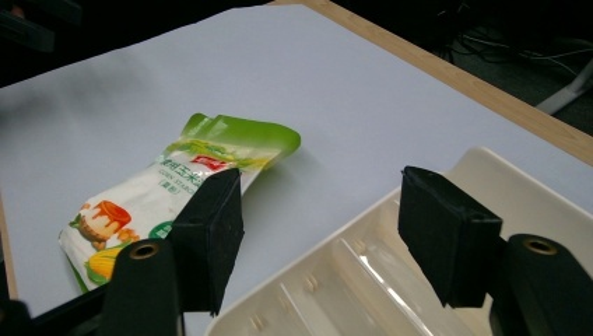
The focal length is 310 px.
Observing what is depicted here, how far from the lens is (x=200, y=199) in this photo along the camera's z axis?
79mm

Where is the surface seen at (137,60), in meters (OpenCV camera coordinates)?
(-0.241, -0.163, 0.460)

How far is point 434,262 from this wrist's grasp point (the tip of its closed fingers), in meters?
0.047

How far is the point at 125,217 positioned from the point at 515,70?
1897 millimetres

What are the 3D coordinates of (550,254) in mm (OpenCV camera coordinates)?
(52, 18, 62)

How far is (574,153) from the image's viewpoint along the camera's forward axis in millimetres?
352

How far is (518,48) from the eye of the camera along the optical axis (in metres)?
1.634

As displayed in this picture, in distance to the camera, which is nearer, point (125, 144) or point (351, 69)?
point (125, 144)

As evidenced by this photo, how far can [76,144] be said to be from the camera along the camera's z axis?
1.167ft

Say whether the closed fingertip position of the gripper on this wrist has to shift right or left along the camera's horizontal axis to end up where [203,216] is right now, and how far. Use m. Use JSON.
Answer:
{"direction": "left", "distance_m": 0.030}

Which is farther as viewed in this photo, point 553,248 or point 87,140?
point 87,140

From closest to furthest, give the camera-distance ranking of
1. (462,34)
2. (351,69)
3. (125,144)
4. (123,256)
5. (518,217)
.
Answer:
(123,256) → (518,217) → (125,144) → (351,69) → (462,34)

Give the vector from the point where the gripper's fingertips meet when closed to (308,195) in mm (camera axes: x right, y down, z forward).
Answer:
(4, 21, 193)

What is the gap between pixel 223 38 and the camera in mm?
492

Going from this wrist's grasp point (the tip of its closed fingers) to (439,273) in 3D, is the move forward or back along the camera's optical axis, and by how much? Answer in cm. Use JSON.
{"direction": "back", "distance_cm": 3.6}

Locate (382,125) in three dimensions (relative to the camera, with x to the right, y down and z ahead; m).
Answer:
(0.103, -0.051, 0.363)

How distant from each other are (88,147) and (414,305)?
378 millimetres

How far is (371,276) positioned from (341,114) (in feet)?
0.726

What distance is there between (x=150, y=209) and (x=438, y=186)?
23.0cm

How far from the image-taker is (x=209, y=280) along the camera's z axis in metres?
0.070

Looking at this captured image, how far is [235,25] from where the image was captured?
0.516 m

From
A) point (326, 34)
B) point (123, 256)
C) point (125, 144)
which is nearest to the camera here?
point (123, 256)

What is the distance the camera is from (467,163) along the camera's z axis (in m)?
0.229

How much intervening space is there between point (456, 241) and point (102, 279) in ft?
0.764

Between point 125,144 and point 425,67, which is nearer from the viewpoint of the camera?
point 125,144

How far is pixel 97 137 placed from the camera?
36.2cm

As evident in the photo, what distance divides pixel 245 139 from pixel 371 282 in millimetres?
179
